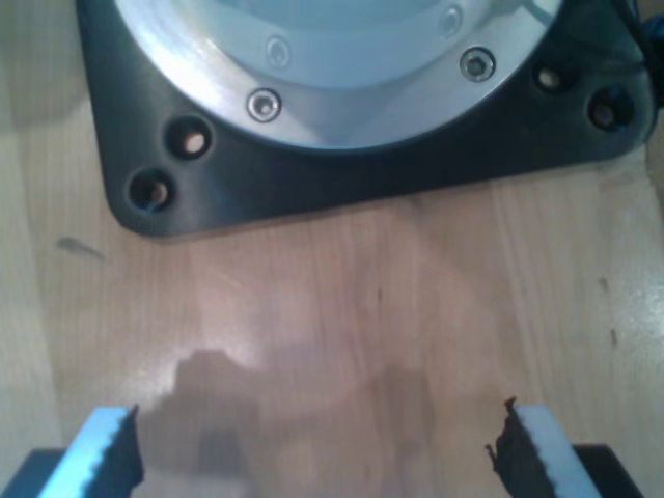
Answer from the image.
- What depth does the camera see the desk near (342, 310) at? In centimeters, please. Round it. Don't use digits.
- seventeen centimetres
- What's the distance from my viewpoint to the spot at (188, 183)? In centimeters, please. Round it. Don't use digits.
- seventeen centimetres
- How far does the camera sit from the spot at (591, 327)? In centimeters, please. Round it. Don't use digits.
- seventeen centimetres
- What's the distance from my viewpoint to the spot at (130, 165)? In centimeters, please. Round it. Don't use digits.
- seventeen centimetres
- How far are the spot at (130, 165) and the desk near (342, 310) from each other? In centimeters, please. Round it. Don't use digits.
- seven centimetres
- Estimate depth: the spot at (192, 22). In centimeters, please. Round it. Don't use digits.
- sixteen centimetres
- How much distance separates the camera from the spot at (495, 122)? In centimeters, please. Round it. Don't use digits.
- sixteen centimetres
